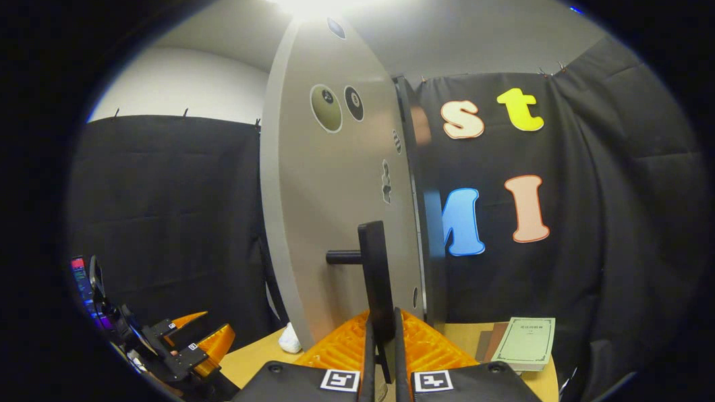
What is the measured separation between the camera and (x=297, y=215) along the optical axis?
0.108 meters

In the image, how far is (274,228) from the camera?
0.326 feet

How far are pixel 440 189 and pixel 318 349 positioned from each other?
82.9 centimetres

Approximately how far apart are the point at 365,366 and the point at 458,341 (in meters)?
0.792

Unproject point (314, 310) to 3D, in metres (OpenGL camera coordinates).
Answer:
(-0.025, -0.065, -0.099)

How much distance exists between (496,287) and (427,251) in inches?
21.45

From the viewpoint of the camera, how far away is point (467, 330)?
61.2 centimetres

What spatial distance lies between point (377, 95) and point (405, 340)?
1.145 ft

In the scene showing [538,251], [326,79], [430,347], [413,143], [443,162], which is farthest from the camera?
[443,162]

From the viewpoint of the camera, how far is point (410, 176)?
16.84 inches

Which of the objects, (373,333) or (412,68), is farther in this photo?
(412,68)

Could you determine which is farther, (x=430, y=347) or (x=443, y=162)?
(x=443, y=162)

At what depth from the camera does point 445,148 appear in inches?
33.50

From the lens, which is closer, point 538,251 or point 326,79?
point 326,79

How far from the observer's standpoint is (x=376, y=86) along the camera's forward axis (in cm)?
30.9

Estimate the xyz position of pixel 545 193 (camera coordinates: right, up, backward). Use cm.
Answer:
(72.6, 5.9, -60.7)

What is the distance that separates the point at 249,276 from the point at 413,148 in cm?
88.0

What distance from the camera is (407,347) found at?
0.254 feet

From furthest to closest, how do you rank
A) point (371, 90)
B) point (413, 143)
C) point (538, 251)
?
point (538, 251) → point (413, 143) → point (371, 90)

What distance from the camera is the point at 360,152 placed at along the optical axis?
20.6 centimetres

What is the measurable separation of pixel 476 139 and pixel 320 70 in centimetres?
86.3

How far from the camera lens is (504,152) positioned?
0.725 metres

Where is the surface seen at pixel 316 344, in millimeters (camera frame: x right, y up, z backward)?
(-24, -79, -83)
